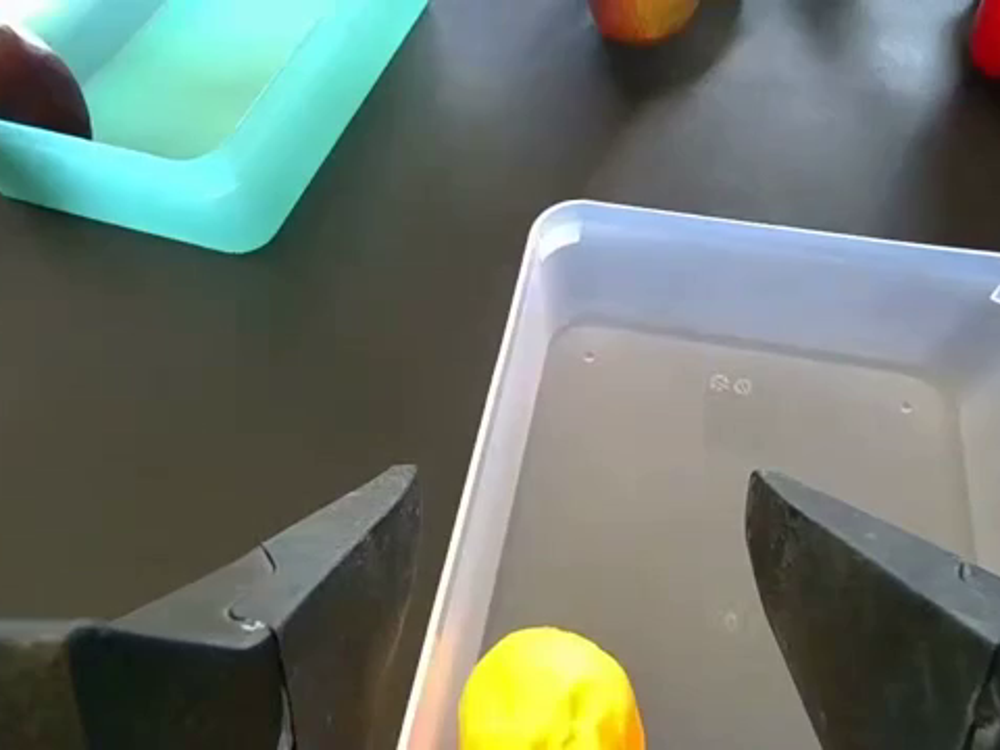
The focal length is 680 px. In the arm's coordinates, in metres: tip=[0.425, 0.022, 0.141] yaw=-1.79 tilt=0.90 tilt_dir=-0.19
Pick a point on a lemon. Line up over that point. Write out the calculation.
Lemon: pixel (551, 690)
Where the gripper would land: (556, 635)
Error right in the image ~ -0.001 m
Error up in the image ~ -0.017 m
Image right, in the arm's axes = (cos(yaw), sin(yaw)) = (cos(-1.79), sin(-1.79)) = (-0.217, -0.976)
Image up, in the arm's axes = (-sin(yaw), cos(yaw)) = (0.976, -0.217)
Move = error right * image right + error up * image up = -0.001 * (-0.217, -0.976) + (-0.017) * (0.976, -0.217) = (-0.016, 0.005) m
Goal = tip + move = (0.425, 0.022) + (-0.016, 0.005) = (0.409, 0.027) m
Distance to move = sqrt((-0.016)**2 + 0.005**2) = 0.017 m
Lined up already (within 0.02 m)? 0.017 < 0.02, so yes
